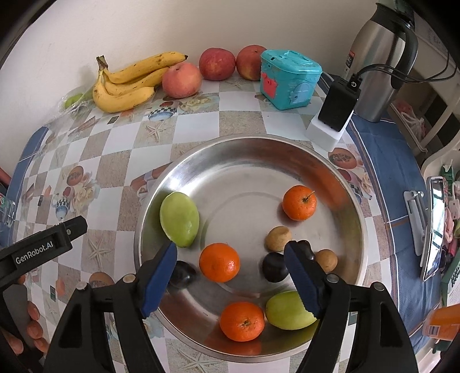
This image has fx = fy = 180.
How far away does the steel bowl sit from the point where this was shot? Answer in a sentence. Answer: From the lens, the steel bowl is about 168 millimeters away.
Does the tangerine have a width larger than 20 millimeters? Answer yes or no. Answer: Yes.
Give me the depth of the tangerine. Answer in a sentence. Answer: From the viewpoint of this photo, the tangerine is 140 millimeters away.
